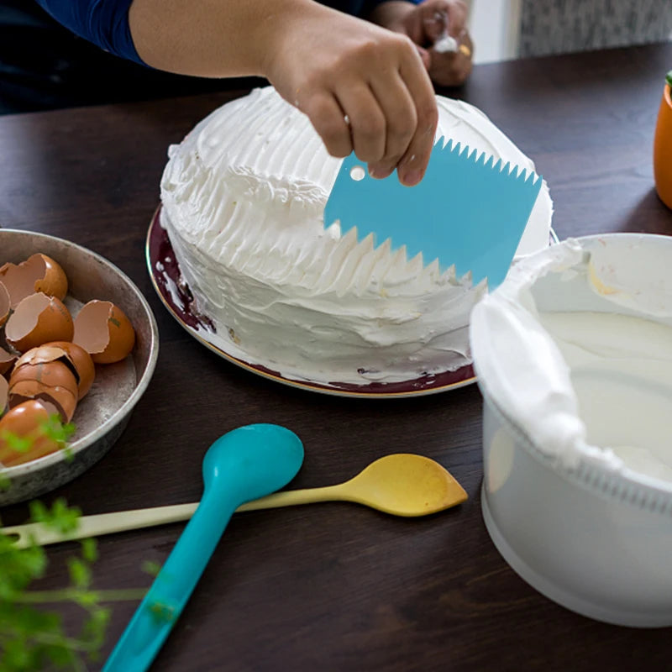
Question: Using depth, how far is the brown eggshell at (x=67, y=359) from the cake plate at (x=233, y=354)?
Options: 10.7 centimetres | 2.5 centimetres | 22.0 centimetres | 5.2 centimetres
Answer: 10.7 centimetres

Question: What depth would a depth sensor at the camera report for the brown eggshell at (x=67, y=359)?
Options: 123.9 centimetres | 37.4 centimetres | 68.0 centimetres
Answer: 68.0 centimetres

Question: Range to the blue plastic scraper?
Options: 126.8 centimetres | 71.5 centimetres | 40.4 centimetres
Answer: 71.5 centimetres

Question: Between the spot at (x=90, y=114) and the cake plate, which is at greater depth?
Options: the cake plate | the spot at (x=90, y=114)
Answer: the spot at (x=90, y=114)

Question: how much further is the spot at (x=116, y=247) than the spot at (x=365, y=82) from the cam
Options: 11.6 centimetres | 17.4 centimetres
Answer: 17.4 centimetres

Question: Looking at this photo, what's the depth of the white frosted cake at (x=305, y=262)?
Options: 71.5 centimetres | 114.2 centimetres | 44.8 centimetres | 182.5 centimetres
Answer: 71.5 centimetres

